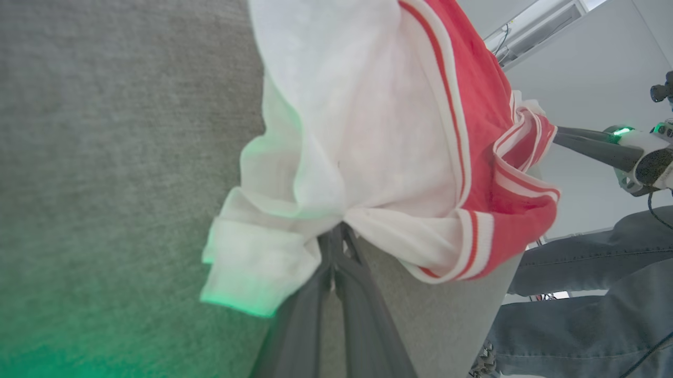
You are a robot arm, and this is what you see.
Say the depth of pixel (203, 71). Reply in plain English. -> The distance from the camera to pixel (203, 71) is 7.5 cm.
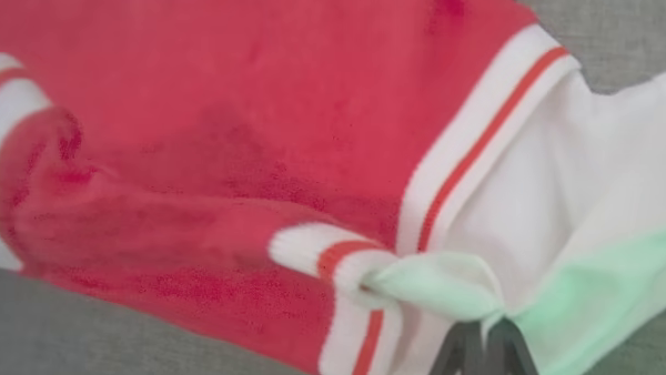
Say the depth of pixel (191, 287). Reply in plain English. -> The distance from the camera to pixel (191, 287) is 17.9 cm.
